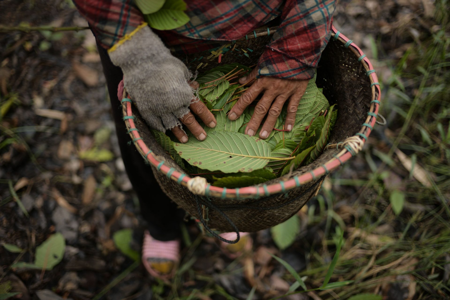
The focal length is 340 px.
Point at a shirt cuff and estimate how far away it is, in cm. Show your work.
Position in the image: (283, 66)
Endpoints: (258, 61), (313, 73)
Size in pixels = sqrt((313 - 258)^2 + (73 - 61)^2) = 56 px
Physical size ≈ 10.0 cm
Depth = focal length * physical size / size in pixels = 340 * 10.0 / 56 = 60.7 cm
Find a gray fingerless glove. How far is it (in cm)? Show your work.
Position in the image: (154, 79)
Endpoints: (132, 36), (178, 125)
Size in pixels = sqrt((178 - 132)^2 + (125 - 36)^2) = 100 px
Physical size ≈ 15.6 cm
Depth = focal length * physical size / size in pixels = 340 * 15.6 / 100 = 53.0 cm
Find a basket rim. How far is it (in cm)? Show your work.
Position in the image: (281, 185)
Endpoints: (162, 173), (376, 114)
Size in pixels = sqrt((376 - 162)^2 + (173 - 114)^2) = 222 px
Physical size ≈ 31.7 cm
Depth = focal length * physical size / size in pixels = 340 * 31.7 / 222 = 48.5 cm
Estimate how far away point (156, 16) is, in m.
0.518
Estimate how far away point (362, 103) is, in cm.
59.4
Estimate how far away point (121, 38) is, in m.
0.498
